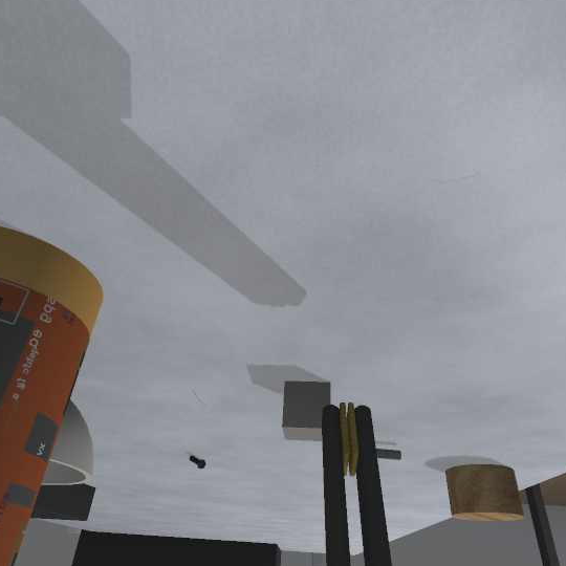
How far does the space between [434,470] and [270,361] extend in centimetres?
21.9

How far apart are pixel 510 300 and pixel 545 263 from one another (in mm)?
19

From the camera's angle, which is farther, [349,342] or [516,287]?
[349,342]

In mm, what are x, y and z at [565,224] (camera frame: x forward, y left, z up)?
(104, -67, 14)

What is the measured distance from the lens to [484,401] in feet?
0.665

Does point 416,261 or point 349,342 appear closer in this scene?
point 416,261

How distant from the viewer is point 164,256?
0.123m

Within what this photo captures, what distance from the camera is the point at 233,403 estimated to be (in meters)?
0.225

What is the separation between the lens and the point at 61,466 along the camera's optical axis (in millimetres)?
235

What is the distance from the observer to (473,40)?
0.070 meters

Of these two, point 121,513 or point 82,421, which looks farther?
point 121,513

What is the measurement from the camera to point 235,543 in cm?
117.9

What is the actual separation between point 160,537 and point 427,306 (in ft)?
4.335

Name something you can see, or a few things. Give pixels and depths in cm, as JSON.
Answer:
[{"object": "bolt", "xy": [198, 461], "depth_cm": 33.3}, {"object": "cube", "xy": [304, 409], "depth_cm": 18.7}, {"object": "cylinder", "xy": [483, 493], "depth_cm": 29.2}]

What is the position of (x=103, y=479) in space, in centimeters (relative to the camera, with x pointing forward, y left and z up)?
(45.2, 18.9, -20.6)

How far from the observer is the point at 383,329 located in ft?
0.495

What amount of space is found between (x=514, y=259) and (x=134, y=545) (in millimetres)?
1374

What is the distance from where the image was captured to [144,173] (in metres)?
0.097
